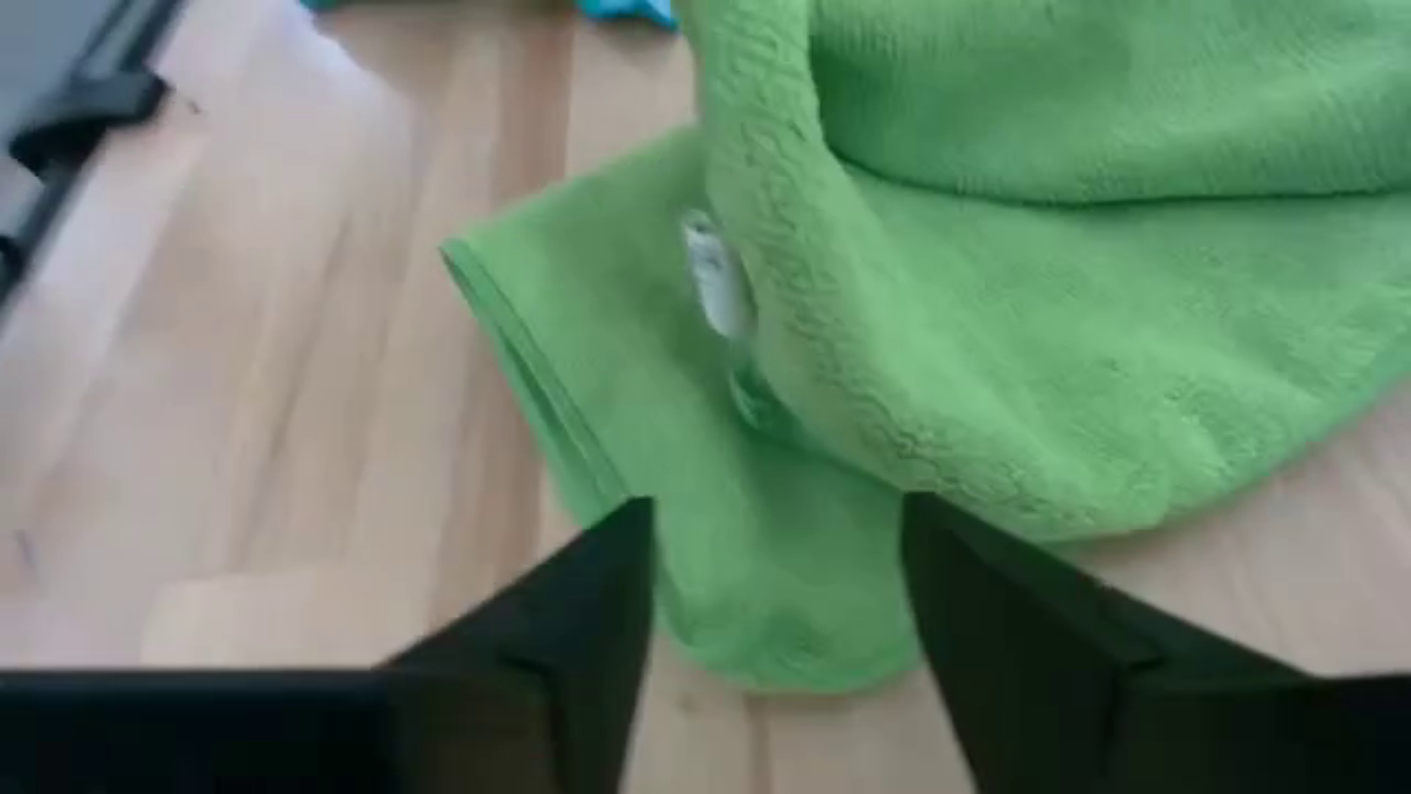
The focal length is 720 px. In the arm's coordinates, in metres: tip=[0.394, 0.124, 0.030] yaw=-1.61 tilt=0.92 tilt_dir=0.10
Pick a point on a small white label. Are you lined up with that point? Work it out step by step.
Small white label: at (711, 274)
Where the gripper would land if lowered straight down: (796, 586)
Offset right in the image ≈ -0.009 m
Offset up in the image ≈ 0.046 m
Image right, in the arm's axes = (cos(yaw), sin(yaw)) = (cos(-1.61), sin(-1.61)) = (-0.039, -0.999)
Image up, in the arm's axes = (-sin(yaw), cos(yaw)) = (0.999, -0.039)
Move = offset right · image right + offset up · image up = -0.009 · (-0.039, -0.999) + 0.046 · (0.999, -0.039) = (0.046, 0.007) m
New position = tip + move = (0.394, 0.124) + (0.046, 0.007) = (0.440, 0.131) m
Distance to move = √(0.046² + 0.007²) = 0.047 m
Lined up (within 0.02 m)? 0.047 ≥ 0.02, so no
